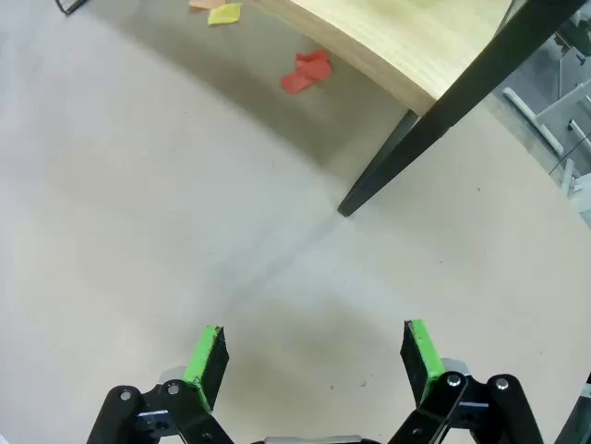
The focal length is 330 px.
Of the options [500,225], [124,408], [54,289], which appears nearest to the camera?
[124,408]

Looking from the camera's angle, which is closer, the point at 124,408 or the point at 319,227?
the point at 124,408

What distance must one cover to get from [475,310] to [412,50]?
0.244 meters

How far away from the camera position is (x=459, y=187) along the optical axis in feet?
0.941

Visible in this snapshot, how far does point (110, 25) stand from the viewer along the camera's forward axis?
277 mm

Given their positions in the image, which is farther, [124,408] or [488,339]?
[488,339]

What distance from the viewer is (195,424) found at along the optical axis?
0.248 feet

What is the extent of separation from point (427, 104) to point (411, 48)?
2.5cm

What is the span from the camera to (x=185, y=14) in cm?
28.8

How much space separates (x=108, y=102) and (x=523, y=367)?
1.601 feet

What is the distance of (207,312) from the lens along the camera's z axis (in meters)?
0.245

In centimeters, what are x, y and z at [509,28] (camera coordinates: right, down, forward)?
(5.6, -5.3, 6.2)

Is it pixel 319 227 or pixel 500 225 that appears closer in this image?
pixel 319 227

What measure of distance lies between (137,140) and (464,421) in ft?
0.963

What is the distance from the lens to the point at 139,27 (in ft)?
0.917

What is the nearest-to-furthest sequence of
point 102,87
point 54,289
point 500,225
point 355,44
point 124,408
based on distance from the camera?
point 124,408 < point 355,44 < point 54,289 < point 102,87 < point 500,225

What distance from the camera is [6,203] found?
23.5 centimetres

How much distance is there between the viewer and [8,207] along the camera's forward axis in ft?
0.769

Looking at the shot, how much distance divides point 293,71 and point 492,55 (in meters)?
0.239

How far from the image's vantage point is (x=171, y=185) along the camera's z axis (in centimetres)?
25.7

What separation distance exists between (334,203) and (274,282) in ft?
0.261

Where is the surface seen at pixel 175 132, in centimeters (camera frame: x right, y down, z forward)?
(-10.1, -8.2, 26.5)

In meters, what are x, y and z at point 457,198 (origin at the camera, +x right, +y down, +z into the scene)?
(0.152, -0.029, 0.285)
